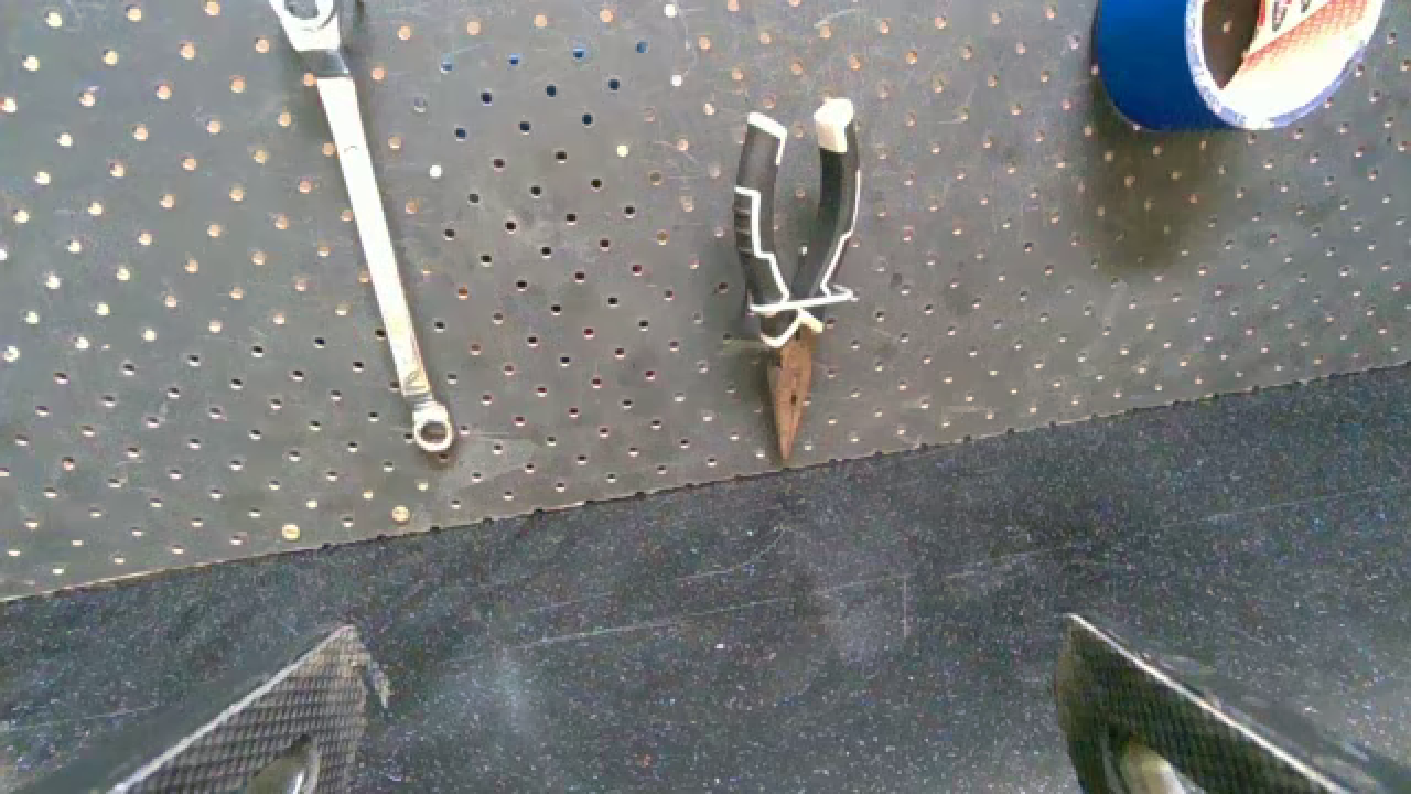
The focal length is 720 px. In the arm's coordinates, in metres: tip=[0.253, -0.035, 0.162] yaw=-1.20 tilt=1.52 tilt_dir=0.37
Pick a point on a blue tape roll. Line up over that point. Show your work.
Blue tape roll: at (1224, 56)
Going straight down, the gripper lands: below the image
Offset right in the image ≈ 0.229 m
Offset up in the image ≈ 0.308 m
Image right, in the arm's axes = (cos(yaw), sin(yaw)) = (cos(-1.20), sin(-1.20)) = (0.362, -0.932)
Image up, in the arm's axes = (-sin(yaw), cos(yaw)) = (0.932, 0.362)
Move = offset right * image right + offset up * image up = 0.229 * (0.362, -0.932) + 0.308 * (0.932, 0.362) = (0.370, -0.102) m
New position = tip + move = (0.253, -0.035) + (0.370, -0.102) = (0.623, -0.137) m
Distance to move = sqrt(0.370^2 + (-0.102)^2) = 0.384 m
Lined up before the move (within 0.02 m)? 0.384 >= 0.02, so no
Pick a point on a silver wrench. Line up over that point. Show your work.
Silver wrench: at (378, 221)
Going straight down, the gripper lands: below the image
Offset right in the image ≈ -0.140 m
Offset up in the image ≈ 0.213 m
Image right, in the arm's axes = (cos(yaw), sin(yaw)) = (cos(-1.20), sin(-1.20)) = (0.362, -0.932)
Image up, in the arm's axes = (-sin(yaw), cos(yaw)) = (0.932, 0.362)
Move = offset right * image right + offset up * image up = -0.140 * (0.362, -0.932) + 0.213 * (0.932, 0.362) = (0.148, 0.208) m
New position = tip + move = (0.253, -0.035) + (0.148, 0.208) = (0.401, 0.173) m
Distance to move = sqrt(0.148^2 + 0.208^2) = 0.255 m
Lined up before the move (within 0.02 m)? 0.255 >= 0.02, so no
